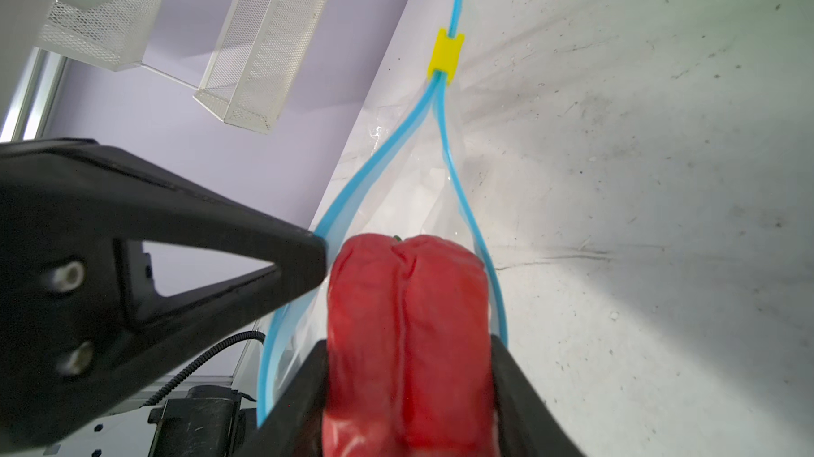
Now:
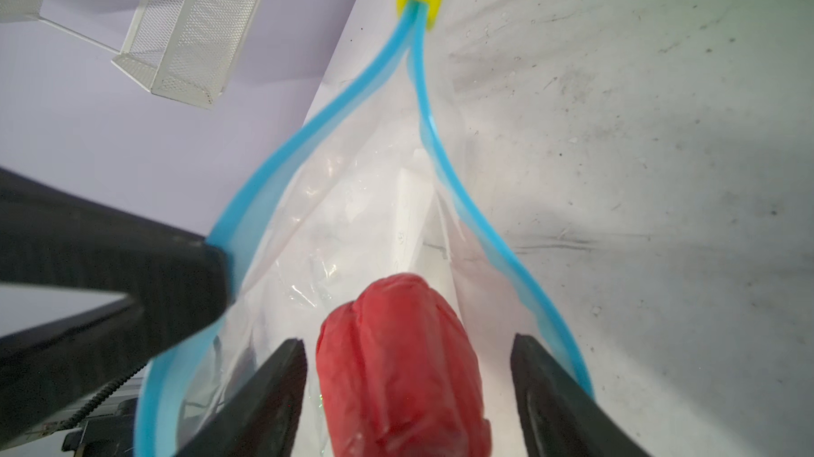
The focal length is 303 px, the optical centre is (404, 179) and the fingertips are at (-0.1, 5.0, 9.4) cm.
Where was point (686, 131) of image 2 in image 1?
[696, 150]
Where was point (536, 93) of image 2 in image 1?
[558, 116]
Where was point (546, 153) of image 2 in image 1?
[568, 171]
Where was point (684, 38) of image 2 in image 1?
[694, 65]
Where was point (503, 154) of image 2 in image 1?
[528, 172]
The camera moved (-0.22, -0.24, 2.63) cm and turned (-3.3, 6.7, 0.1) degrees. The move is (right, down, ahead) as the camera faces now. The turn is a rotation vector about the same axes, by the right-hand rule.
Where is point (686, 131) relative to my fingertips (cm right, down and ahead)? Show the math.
Match in image 1: (696, 150)
Lens distortion: small
With the camera's turn undone = (696, 150) rotated by (3.3, -6.7, -0.1) degrees = (636, 135)
Disparity in x = 636 − 686 = -50 px
Pixels from centre = 636 − 404 = 232 px
Depth = (focal length × move right − pixels from centre × move ahead) / disparity = (303 × (-0.22) − 232 × 2.63) / (-50) = (-66.66 − 610.16) / (-50) = -676.82 / (-50) = 13.5 cm
Right of the camera = (x − centre x) × depth / focal length = (686 − 404) × 13.5 / 303 = 12.6 cm
Down from the camera = (y − centre y) × depth / focal length = (131 − 179) × 13.5 / 303 = -2.1 cm
Offset = (right, down, depth) − fingertips = (12.6, -2.1, 13.5) − (-0.1, 5.0, 9.4) = (12.7, -7.1, 4.1) cm
Between the fingers? no
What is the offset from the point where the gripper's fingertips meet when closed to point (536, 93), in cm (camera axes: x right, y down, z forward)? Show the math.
Match in image 1: (558, 116)
Lens distortion: small
With the camera's turn undone = (558, 116) rotated by (3.3, -6.7, -0.1) degrees = (517, 101)
Disparity in x = 517 − 536 = -19 px
Pixels from centre = 517 − 404 = 113 px
Depth = (focal length × move right − pixels from centre × move ahead) / disparity = (303 × (-0.22) − 113 × 2.63) / (-19) = (-66.66 − 297.19) / (-19) = -363.85 / (-19) = 19.2 cm
Right of the camera ≈ 8.4 cm
Down from the camera ≈ -5.1 cm
Offset = (right, down, depth) − fingertips = (8.4, -5.1, 19.2) − (-0.1, 5.0, 9.4) = (8.5, -10.1, 9.8) cm
Between the fingers? no
